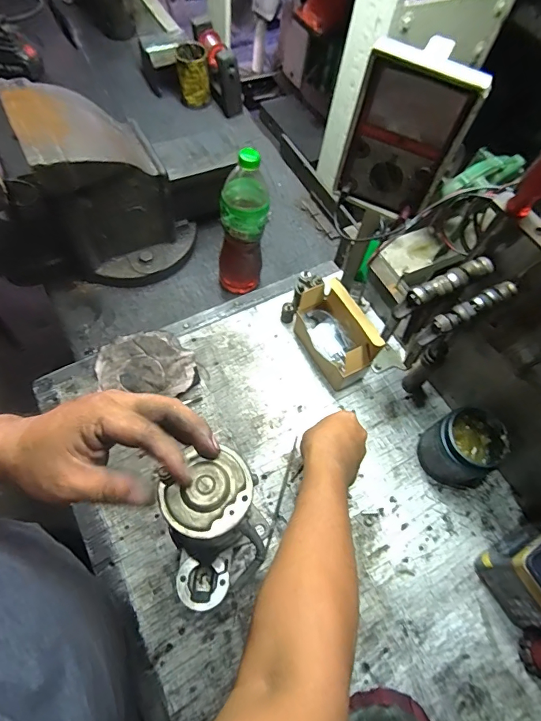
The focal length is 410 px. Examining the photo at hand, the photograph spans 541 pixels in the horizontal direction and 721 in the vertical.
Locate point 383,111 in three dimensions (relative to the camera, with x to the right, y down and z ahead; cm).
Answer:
(12.6, -27.7, 46.1)

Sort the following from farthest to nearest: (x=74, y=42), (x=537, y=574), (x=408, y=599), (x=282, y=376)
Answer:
(x=74, y=42)
(x=282, y=376)
(x=408, y=599)
(x=537, y=574)

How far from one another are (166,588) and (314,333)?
42.0 cm

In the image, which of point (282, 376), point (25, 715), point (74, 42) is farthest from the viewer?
point (74, 42)

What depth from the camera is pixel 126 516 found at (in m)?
0.573

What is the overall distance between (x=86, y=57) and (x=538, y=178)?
1.208 metres

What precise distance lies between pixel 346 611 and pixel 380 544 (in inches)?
10.43

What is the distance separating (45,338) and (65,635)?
5.197ft

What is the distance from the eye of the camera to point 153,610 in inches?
20.78

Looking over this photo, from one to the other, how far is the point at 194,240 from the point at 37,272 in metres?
0.287

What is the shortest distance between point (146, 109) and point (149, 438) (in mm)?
1018

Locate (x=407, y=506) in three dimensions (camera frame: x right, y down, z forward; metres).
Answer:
(0.201, 0.214, 0.607)

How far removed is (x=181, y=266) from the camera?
0.805 metres

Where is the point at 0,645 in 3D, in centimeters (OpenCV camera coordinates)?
(-16.5, 17.4, 25.3)

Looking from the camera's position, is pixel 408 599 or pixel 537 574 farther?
pixel 408 599

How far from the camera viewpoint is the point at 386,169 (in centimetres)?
50.6

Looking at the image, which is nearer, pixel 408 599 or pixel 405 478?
pixel 408 599

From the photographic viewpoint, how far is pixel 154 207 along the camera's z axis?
0.710 meters

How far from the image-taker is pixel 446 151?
45.9 centimetres

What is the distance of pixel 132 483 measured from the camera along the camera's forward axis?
0.298 metres

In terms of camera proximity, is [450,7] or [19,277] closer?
[19,277]

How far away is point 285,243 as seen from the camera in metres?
0.877

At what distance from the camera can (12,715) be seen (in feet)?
0.741
